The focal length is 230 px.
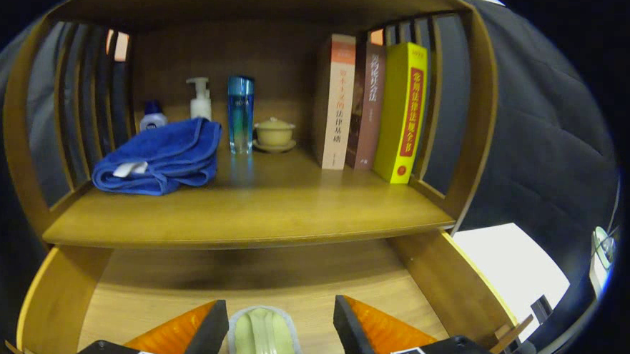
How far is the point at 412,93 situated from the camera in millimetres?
317

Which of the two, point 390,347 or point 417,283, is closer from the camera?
point 390,347

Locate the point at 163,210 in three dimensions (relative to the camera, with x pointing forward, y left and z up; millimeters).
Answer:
(221, 169, -38)

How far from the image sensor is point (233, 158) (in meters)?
0.420

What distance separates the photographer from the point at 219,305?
0.383 ft

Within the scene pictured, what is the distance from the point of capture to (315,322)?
228mm

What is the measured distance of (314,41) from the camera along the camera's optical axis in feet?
1.474

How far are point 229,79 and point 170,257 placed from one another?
37.6 centimetres

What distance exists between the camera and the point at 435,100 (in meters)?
0.307

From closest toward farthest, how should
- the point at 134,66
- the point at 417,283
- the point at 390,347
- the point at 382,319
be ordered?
the point at 390,347 < the point at 382,319 < the point at 417,283 < the point at 134,66

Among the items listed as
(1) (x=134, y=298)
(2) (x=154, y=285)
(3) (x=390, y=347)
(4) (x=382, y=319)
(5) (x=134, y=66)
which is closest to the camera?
(3) (x=390, y=347)

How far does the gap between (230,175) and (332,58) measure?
26.8 centimetres

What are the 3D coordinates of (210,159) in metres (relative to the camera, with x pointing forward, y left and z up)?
(0.302, 0.142, 0.032)

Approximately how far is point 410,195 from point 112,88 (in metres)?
0.567

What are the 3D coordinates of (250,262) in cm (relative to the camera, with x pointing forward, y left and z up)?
(31.1, 9.2, -14.3)

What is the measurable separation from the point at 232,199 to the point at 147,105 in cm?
33.5

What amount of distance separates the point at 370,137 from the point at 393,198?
14.1cm

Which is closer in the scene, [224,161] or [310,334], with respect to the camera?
[310,334]

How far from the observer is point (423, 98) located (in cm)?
32.5

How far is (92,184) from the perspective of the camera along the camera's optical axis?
249mm

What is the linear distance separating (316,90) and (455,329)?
0.532m

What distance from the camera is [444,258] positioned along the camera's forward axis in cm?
26.3

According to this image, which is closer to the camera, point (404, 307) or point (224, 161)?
point (404, 307)
